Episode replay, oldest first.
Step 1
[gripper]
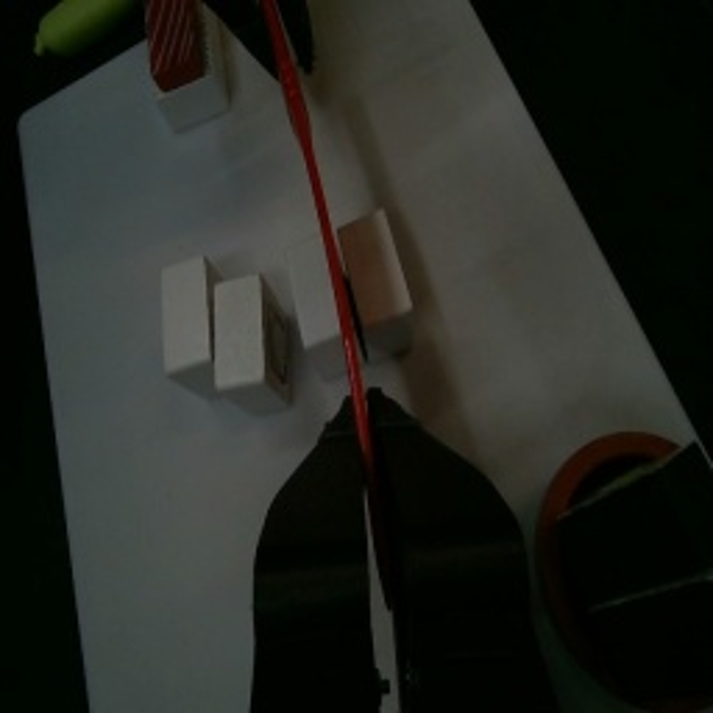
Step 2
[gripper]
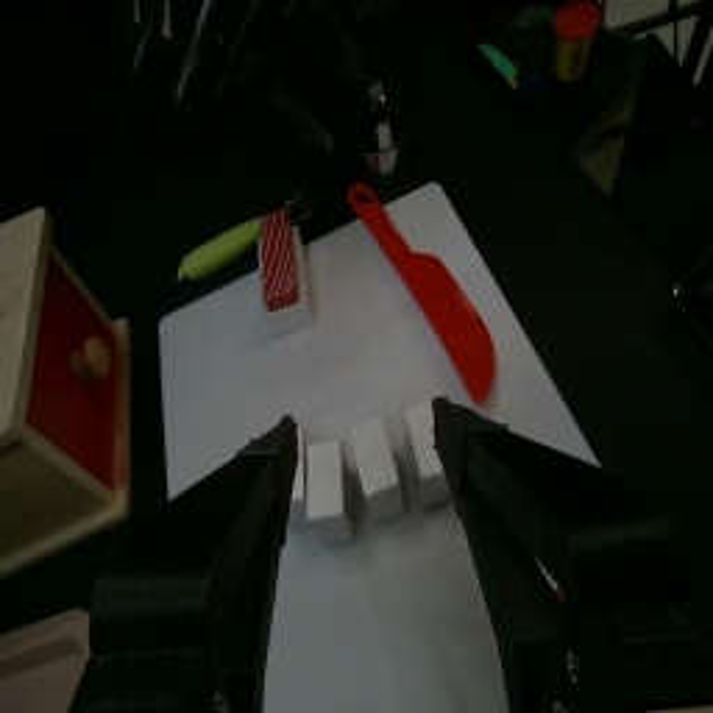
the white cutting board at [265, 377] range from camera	0.342 metres
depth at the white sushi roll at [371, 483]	0.250 metres
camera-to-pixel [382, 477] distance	0.250 metres
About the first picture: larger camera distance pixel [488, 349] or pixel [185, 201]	pixel [185, 201]
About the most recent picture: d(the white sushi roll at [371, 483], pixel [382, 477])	0.007 metres
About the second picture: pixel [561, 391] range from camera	0.297 metres
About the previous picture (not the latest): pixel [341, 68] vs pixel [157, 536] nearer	pixel [157, 536]
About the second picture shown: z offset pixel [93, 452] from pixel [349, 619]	0.048 metres
